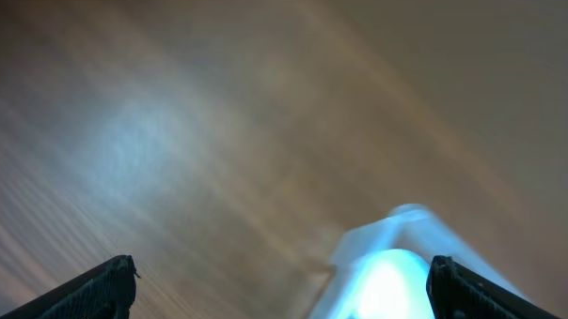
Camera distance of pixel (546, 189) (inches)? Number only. 23.6
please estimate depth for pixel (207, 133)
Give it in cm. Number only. 42.8
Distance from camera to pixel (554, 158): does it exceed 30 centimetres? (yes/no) Yes.
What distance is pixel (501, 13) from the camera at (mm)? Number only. 700
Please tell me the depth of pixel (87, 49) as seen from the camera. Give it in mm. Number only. 410
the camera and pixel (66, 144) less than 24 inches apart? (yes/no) Yes.
